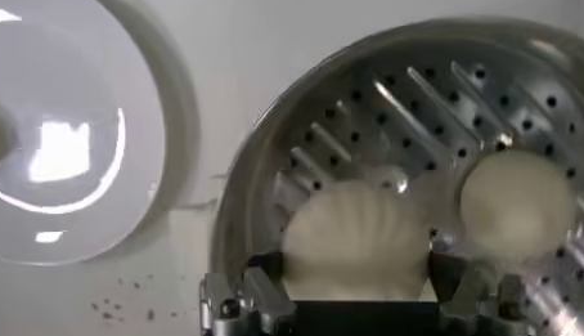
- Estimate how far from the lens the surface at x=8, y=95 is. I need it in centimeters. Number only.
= 48.7
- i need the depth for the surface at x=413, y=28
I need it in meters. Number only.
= 0.215
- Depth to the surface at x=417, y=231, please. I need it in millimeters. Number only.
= 222
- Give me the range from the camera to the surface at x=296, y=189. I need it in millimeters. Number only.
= 322
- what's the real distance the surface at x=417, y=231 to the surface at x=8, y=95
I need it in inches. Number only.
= 18.6
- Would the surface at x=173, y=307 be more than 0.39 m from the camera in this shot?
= Yes.
